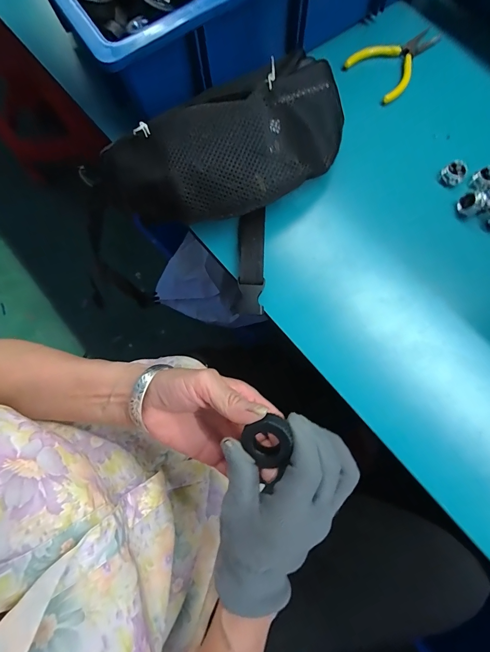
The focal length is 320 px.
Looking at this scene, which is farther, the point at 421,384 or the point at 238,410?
the point at 421,384

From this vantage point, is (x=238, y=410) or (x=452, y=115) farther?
(x=452, y=115)

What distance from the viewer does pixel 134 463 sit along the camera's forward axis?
1.066 ft

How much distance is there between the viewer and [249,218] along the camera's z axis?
34.4 cm

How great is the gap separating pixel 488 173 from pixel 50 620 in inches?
20.77

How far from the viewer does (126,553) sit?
0.235m

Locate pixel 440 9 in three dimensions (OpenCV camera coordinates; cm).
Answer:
(27.5, -44.5, 44.3)

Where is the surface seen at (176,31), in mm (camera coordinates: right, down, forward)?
(-61, -265, 283)

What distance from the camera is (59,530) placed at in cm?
19.8

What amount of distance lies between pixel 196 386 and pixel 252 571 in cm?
13.5

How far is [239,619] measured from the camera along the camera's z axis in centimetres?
23.1

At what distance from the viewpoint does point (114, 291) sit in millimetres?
550

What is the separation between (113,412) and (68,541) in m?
0.099

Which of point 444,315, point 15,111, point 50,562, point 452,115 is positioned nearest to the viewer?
point 50,562

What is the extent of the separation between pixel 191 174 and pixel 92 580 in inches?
12.58

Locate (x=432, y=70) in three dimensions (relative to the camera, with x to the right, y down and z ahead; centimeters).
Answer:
(24.0, -32.7, 40.3)

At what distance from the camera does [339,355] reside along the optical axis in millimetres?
328

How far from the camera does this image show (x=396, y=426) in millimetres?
302

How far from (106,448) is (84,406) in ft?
0.201

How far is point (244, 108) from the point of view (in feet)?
0.992

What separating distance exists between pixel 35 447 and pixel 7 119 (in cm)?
160.4

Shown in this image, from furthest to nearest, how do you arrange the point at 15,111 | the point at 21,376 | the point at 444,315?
the point at 15,111, the point at 444,315, the point at 21,376

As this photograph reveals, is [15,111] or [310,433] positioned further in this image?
[15,111]
